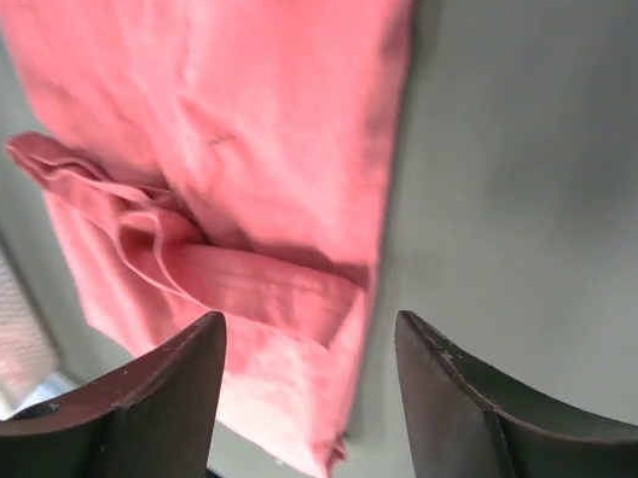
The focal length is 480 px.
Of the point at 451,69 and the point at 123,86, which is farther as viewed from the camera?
the point at 123,86

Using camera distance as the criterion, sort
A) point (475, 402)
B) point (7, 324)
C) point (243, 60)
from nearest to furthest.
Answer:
1. point (475, 402)
2. point (243, 60)
3. point (7, 324)

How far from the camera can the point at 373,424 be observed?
288 mm

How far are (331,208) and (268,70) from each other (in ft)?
0.196

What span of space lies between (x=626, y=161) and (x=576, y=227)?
0.087 feet

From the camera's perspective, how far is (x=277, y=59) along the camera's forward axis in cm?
17.5

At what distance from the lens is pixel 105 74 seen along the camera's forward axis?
0.235m

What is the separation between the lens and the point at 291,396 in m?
0.261

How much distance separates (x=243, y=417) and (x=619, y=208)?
0.796 ft

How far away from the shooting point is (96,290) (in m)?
0.336

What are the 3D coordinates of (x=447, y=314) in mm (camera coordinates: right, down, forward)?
(56, 33, 207)

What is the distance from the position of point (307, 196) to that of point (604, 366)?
134 millimetres

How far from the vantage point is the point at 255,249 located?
241 mm

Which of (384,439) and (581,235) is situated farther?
(384,439)

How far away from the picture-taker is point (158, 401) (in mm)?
83

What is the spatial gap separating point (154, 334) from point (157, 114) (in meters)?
0.152

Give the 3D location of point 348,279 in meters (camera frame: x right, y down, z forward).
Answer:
(0.013, 0.018, 0.215)

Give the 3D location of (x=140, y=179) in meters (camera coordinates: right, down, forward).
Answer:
(-0.098, -0.033, 0.260)

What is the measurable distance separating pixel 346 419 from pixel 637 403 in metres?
0.154

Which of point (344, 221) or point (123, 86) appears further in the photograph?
point (123, 86)

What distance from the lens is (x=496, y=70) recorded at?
0.145 m

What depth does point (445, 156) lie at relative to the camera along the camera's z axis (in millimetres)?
169

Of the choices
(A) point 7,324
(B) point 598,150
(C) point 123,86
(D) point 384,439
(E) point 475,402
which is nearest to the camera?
(E) point 475,402
